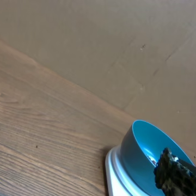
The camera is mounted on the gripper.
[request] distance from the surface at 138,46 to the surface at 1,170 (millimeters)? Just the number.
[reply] 524
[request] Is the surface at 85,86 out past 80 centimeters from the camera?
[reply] no
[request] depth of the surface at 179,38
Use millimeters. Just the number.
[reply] 598
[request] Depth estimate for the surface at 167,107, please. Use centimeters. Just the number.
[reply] 72.5
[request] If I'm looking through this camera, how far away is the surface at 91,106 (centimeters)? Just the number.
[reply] 56.0
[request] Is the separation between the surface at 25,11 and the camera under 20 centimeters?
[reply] no
